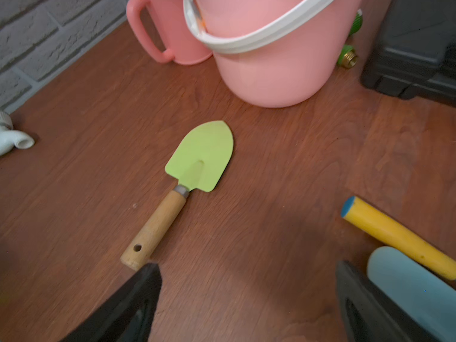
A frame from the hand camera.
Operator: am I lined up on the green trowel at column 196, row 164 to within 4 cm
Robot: no
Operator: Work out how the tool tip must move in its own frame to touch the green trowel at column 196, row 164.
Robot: 7.2 cm left, 3.6 cm down, 17.3 cm forward
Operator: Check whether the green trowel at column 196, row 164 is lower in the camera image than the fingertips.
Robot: no
